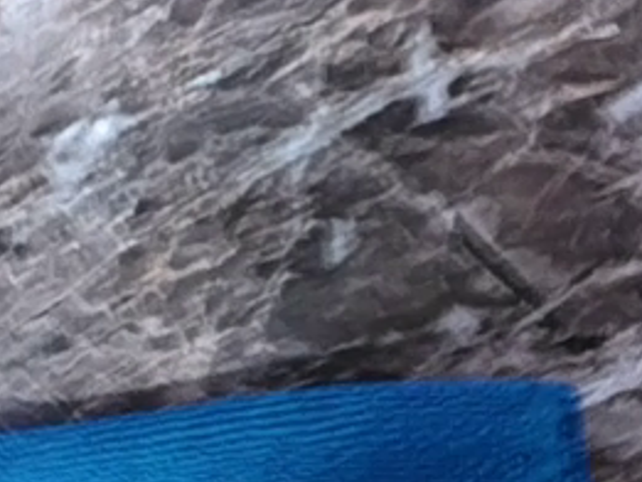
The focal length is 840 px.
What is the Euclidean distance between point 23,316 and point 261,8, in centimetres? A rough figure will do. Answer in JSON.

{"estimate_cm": 6}

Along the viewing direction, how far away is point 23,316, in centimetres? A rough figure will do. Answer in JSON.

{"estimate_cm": 14}

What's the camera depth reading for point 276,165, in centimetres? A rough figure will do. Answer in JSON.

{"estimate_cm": 12}

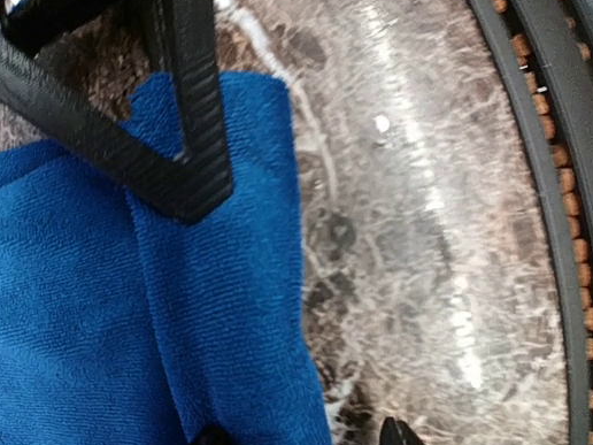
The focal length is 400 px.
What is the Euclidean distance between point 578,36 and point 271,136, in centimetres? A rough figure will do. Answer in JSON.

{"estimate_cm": 12}

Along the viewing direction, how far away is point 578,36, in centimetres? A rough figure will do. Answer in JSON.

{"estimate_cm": 11}

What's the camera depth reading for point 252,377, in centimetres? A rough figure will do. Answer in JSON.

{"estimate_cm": 9}

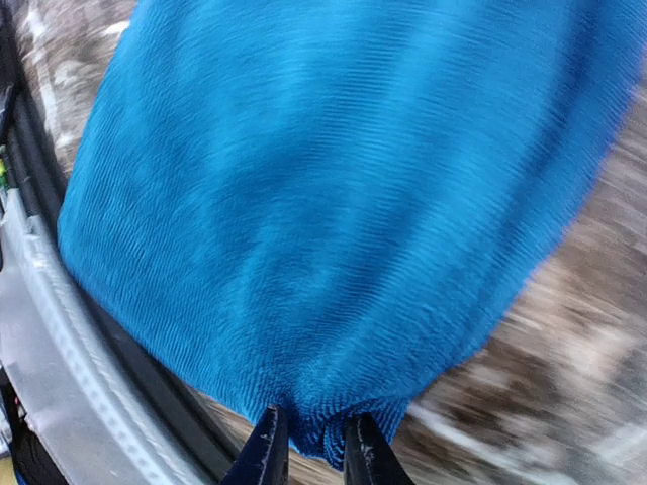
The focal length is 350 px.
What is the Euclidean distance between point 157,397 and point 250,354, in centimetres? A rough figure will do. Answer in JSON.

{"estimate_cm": 8}

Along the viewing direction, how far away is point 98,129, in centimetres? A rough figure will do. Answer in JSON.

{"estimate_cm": 11}

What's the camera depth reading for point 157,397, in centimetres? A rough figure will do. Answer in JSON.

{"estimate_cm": 15}

